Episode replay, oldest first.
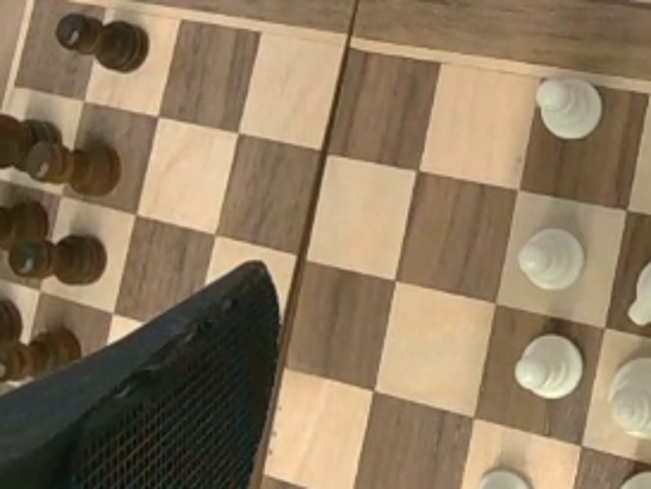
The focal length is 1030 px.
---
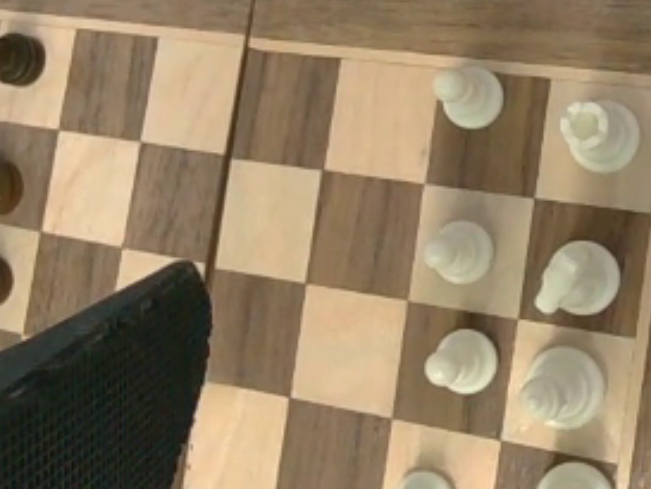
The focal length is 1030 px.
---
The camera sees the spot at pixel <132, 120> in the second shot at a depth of 30.9 centimetres.
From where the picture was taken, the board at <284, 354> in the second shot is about 28.5 centimetres away.
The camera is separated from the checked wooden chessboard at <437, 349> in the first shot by 27.9 centimetres.
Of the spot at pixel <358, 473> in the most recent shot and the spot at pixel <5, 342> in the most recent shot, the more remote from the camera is the spot at pixel <5, 342> in the most recent shot.
